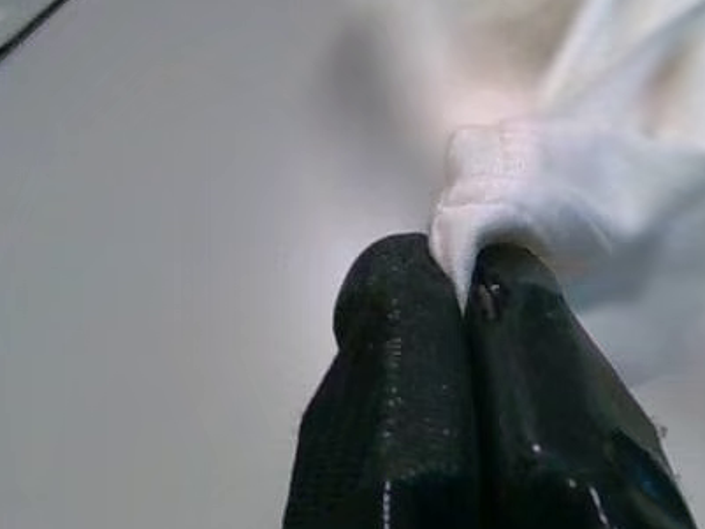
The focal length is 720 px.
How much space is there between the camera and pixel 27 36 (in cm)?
65.4

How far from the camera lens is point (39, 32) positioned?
0.652 m

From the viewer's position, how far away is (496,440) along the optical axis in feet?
0.202

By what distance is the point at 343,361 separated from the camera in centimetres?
6.9

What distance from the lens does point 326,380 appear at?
69mm

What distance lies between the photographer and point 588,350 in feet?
0.221

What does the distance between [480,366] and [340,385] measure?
0.044 ft

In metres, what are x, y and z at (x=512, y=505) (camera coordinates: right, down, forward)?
(0.013, 0.020, 0.060)

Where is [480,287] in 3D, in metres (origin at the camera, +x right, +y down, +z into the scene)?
(0.014, 0.002, 0.076)

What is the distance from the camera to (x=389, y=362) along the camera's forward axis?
0.065 m

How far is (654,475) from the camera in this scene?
60 millimetres

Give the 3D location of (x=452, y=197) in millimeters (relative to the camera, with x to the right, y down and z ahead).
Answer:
(12, -8, 86)

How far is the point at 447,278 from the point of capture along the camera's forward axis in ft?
0.258
